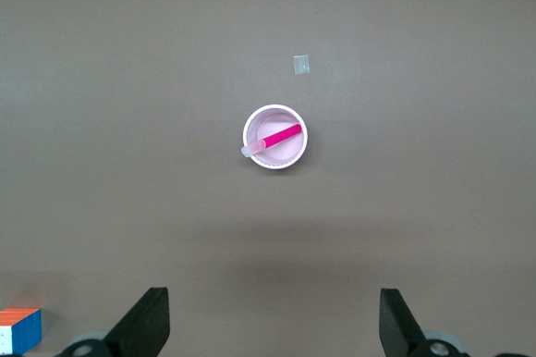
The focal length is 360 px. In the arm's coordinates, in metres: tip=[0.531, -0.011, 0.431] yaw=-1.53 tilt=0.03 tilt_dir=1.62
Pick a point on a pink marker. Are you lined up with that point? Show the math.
Pink marker: pixel (249, 147)
Spot straight below the gripper: (300, 175)
Offset right in the picture ≈ -0.067 m
Offset up in the picture ≈ 0.054 m
Picture right, in the arm's axes = (cos(yaw), sin(yaw)) = (cos(-1.53), sin(-1.53)) = (0.041, -0.999)
Picture up, in the arm's axes = (-sin(yaw), cos(yaw)) = (0.999, 0.041)
Move = offset right × picture right + offset up × picture up = -0.067 × (0.041, -0.999) + 0.054 × (0.999, 0.041) = (0.051, 0.069) m
Target = tip + move = (0.531, -0.011) + (0.051, 0.069) = (0.582, 0.058) m
Distance to move = √(0.051² + 0.069²) = 0.086 m
Lined up (within 0.02 m)? 0.086 ≥ 0.02, so no
